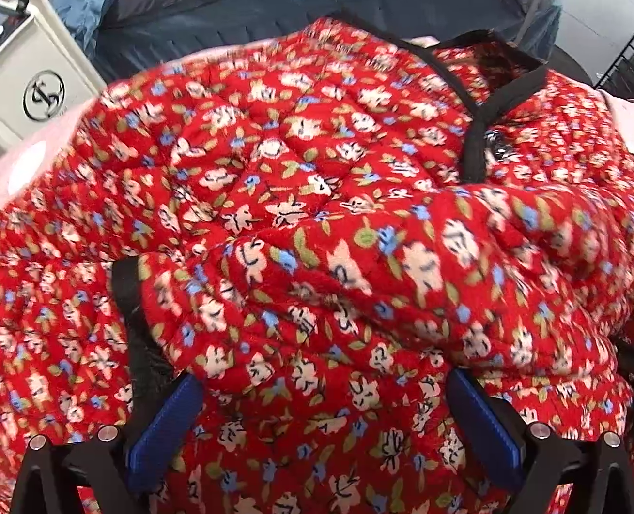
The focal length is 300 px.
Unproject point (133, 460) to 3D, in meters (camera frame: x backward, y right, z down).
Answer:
(-0.051, -0.047, 0.049)

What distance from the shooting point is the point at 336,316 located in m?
0.092

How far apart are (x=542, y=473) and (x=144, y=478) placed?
0.097 metres

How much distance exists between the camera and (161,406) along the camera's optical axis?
0.073 metres

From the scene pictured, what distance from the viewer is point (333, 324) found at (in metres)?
0.092

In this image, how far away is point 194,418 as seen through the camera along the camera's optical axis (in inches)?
3.41

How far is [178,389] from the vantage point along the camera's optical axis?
8.2 cm

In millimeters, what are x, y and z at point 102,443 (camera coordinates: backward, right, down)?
(-52, -58, 48)

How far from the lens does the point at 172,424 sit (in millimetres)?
73

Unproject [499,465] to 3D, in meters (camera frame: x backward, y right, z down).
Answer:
(-0.054, 0.049, 0.055)

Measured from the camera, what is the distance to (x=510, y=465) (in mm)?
49

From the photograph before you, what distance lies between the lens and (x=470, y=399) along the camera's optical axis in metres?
0.078

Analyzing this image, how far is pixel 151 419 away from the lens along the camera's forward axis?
6.6 cm
